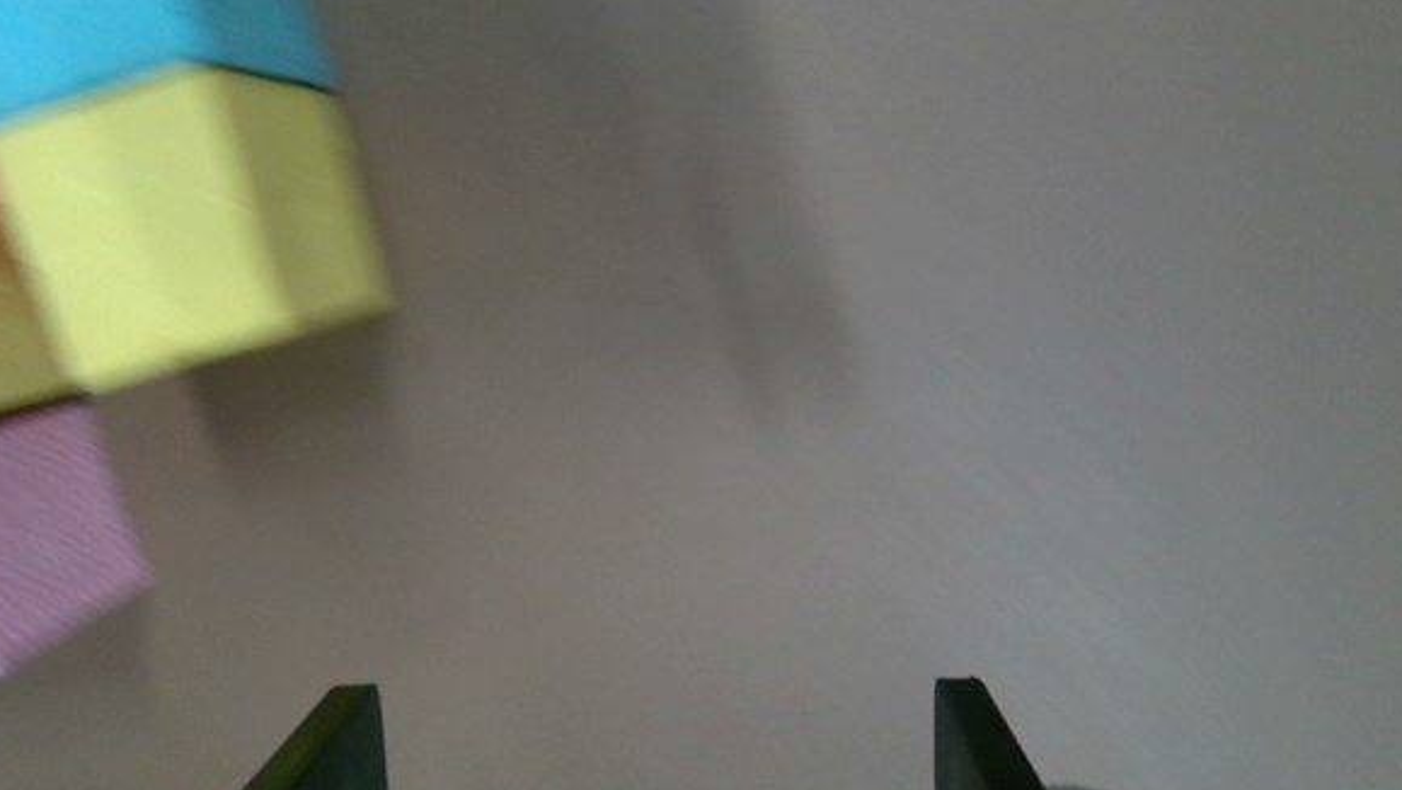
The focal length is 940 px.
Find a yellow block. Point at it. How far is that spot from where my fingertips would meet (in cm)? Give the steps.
Where the fingertips would meet: pixel (661, 691), depth ≈ 16.4 cm
Yellow block: pixel (187, 224), depth ≈ 21.4 cm
Ahead = object depth - fingertip depth = 21.4 - 16.4 = 5.0 cm
Right of the fingertips ≈ -11.2 cm
Down from the fingertips ≈ -8.9 cm
Distance = sqrt(ahead^2 + right^2 + down^2) = sqrt(5.0^2 + (-11.2)^2 + (-8.9)^2) = 15.2 cm
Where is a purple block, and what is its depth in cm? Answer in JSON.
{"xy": [42, 553], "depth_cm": 26.5}
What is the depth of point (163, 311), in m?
0.22
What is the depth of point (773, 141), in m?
0.26
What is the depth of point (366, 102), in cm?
26.8
